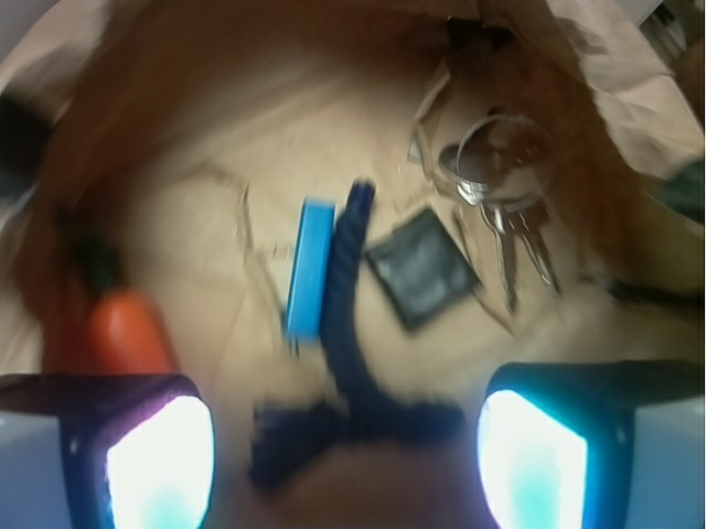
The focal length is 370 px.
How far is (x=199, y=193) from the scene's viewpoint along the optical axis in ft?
0.669

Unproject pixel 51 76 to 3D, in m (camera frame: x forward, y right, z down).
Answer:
(0.117, -0.100, -0.068)

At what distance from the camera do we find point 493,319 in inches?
7.57

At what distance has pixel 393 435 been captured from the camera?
0.606ft

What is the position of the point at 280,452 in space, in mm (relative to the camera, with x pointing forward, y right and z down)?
(185, -28, 94)

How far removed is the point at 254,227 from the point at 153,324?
0.072m

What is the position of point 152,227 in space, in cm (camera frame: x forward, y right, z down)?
(20.1, -10.2, -2.4)

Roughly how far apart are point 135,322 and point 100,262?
4.3cm

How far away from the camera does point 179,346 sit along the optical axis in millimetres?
191

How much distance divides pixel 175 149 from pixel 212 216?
0.045m

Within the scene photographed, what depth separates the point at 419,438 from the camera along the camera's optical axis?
18.4cm

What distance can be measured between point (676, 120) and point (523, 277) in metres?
0.111

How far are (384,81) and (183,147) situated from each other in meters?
0.122

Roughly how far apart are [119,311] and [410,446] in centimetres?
16.0

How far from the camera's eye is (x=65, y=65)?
0.389 ft

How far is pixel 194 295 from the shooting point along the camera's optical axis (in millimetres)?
196

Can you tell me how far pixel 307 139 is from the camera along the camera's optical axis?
209 millimetres

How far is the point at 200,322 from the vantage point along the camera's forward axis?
19.4 centimetres
